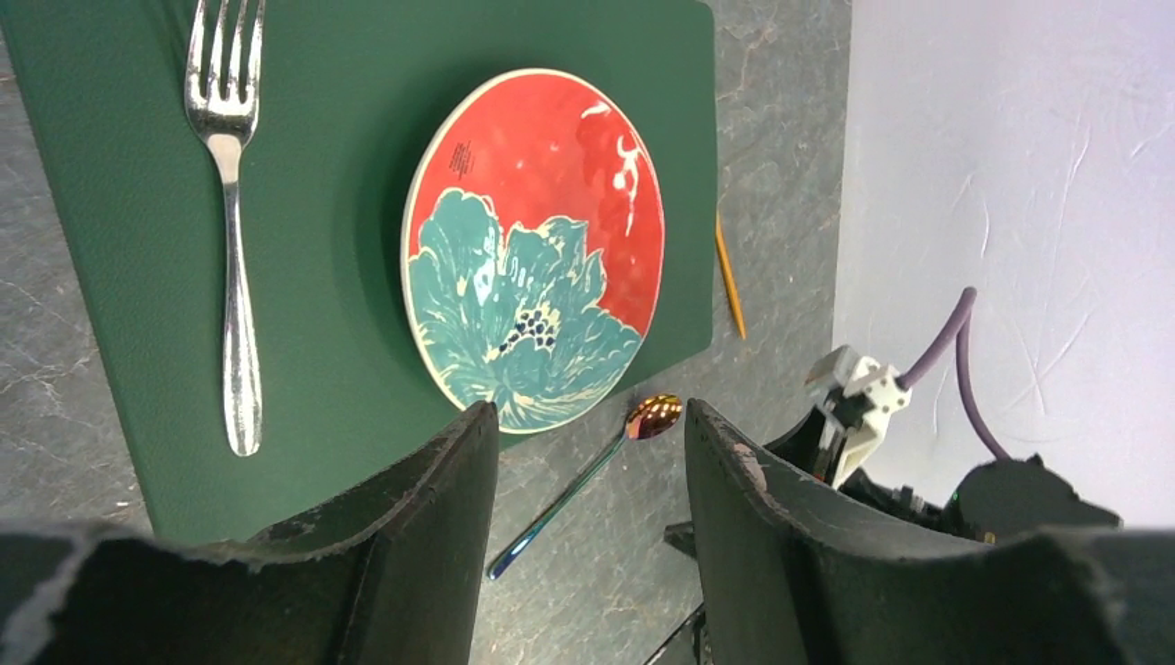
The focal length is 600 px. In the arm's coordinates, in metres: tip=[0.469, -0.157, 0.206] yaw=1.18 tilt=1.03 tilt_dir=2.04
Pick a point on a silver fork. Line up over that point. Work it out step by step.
Silver fork: at (222, 111)
Going straight down, the gripper lands at: (284, 327)
Error right in the picture ≈ -0.018 m
Error up in the picture ≈ 0.092 m
Picture right, in the arm's axes = (cos(yaw), sin(yaw)) = (cos(1.18), sin(1.18)) = (0.381, 0.925)
Picture up, in the arm's axes = (-sin(yaw), cos(yaw)) = (-0.925, 0.381)
Move = error right × picture right + error up × picture up = -0.018 × (0.381, 0.925) + 0.092 × (-0.925, 0.381) = (-0.092, 0.018) m
Goal = tip + move = (0.469, -0.157) + (-0.092, 0.018) = (0.377, -0.139) m
Length of the move = √((-0.092)² + 0.018²) = 0.094 m
Already lined up (within 0.02 m)? 0.094 ≥ 0.02, so no
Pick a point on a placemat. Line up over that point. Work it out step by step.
Placemat: at (373, 65)
Going straight down, the gripper lands at: (284, 327)
Error right in the picture ≈ 0.051 m
Error up in the picture ≈ 0.123 m
Picture right, in the arm's axes = (cos(yaw), sin(yaw)) = (cos(1.18), sin(1.18)) = (0.381, 0.925)
Picture up, in the arm's axes = (-sin(yaw), cos(yaw)) = (-0.925, 0.381)
Move = error right × picture right + error up × picture up = 0.051 × (0.381, 0.925) + 0.123 × (-0.925, 0.381) = (-0.094, 0.094) m
Goal = tip + move = (0.469, -0.157) + (-0.094, 0.094) = (0.375, -0.063) m
Length of the move = √((-0.094)² + 0.094²) = 0.133 m
Already lined up (within 0.02 m)? 0.133 ≥ 0.02, so no
